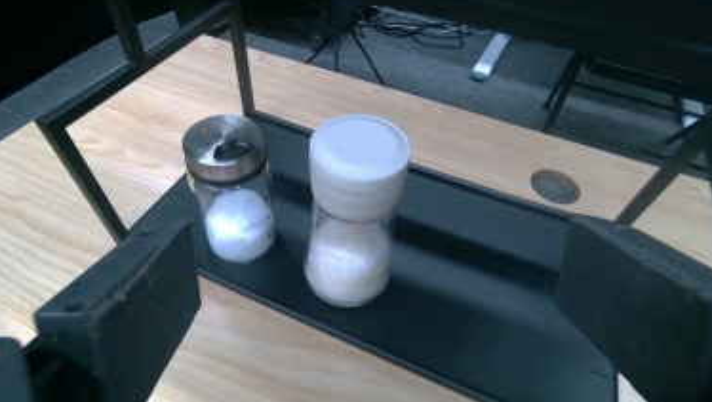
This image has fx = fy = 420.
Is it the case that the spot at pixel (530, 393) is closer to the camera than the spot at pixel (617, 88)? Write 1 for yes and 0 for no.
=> 1
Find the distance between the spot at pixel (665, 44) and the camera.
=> 26 centimetres
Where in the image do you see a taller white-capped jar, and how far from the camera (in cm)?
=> (355, 212), 22 centimetres
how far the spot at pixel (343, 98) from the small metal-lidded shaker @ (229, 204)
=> 27 centimetres
